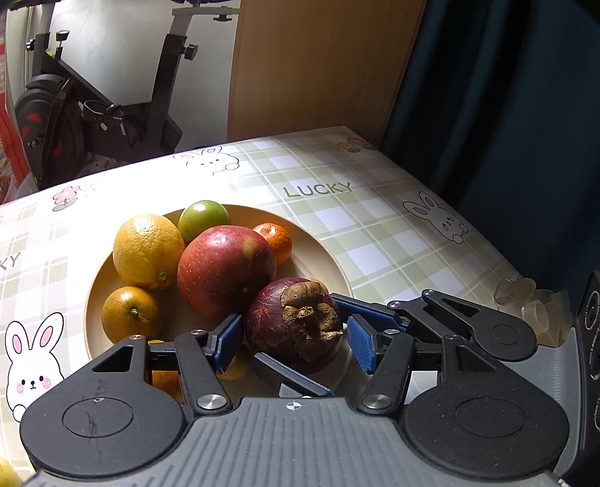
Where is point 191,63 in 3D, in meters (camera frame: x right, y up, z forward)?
(-0.424, 0.785, 0.913)

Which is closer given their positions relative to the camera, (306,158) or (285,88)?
(306,158)

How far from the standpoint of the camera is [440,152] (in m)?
0.427

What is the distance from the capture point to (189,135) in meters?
1.156

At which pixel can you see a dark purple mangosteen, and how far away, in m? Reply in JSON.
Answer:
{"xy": [274, 322], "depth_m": 0.135}

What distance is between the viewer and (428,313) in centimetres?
15.6

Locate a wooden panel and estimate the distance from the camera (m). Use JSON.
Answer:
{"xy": [319, 64], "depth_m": 0.415}

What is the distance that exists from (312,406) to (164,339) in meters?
0.151

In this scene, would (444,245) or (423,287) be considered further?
(444,245)

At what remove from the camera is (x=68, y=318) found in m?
0.169

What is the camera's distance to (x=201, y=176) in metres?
0.318

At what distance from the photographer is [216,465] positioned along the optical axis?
0.132 feet

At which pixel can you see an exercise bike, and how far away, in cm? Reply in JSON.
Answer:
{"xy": [94, 112], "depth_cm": 53.6}

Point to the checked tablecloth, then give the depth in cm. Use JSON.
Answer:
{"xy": [375, 225], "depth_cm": 30.3}

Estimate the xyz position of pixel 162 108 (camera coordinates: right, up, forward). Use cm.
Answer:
(-41.9, 46.1, 74.1)

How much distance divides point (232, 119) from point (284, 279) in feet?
1.483

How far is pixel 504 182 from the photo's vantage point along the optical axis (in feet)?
1.018

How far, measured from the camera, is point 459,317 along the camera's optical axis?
0.451ft

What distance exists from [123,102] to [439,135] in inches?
47.55

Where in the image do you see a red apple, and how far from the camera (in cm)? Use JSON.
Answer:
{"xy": [225, 270], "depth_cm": 15.7}

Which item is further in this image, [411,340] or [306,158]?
[306,158]

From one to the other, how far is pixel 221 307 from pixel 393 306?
103mm

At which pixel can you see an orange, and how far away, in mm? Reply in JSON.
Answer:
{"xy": [129, 313], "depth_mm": 144}
